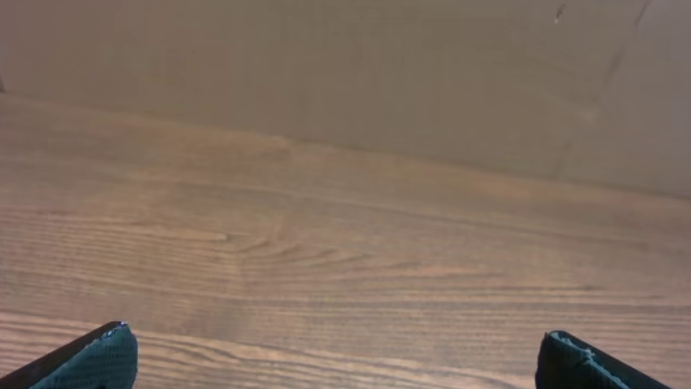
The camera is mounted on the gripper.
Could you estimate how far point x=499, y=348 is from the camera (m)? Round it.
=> approximately 0.33 m
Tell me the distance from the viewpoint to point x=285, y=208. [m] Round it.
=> approximately 0.45 m
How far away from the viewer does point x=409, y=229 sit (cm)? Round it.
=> approximately 46 cm
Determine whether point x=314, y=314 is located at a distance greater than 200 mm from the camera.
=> yep
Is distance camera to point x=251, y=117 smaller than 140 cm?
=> yep
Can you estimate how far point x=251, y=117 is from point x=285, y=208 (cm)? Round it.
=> approximately 21 cm
